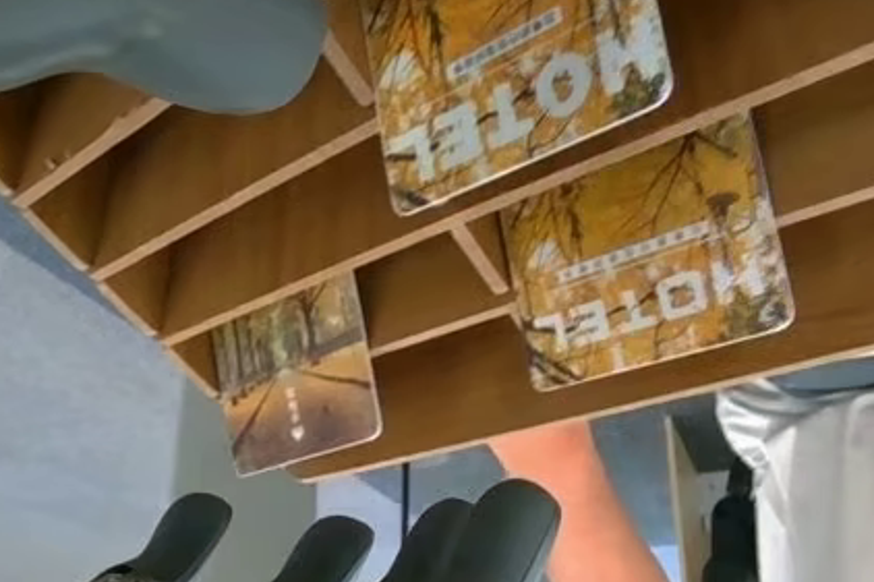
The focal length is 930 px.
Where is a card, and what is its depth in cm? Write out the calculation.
Pixel: (641, 249)
Opposite edges: (517, 287), (773, 220)
Apparent size = √((773 - 517)² + (287 - 220)²) = 265 px
Actual size ≈ 4.6 cm
Depth = focal length × actual size / apparent size = 930 × 4.6 / 265 = 16.1 cm
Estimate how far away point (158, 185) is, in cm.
20.0
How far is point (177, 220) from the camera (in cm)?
19.2
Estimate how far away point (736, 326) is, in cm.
15.8
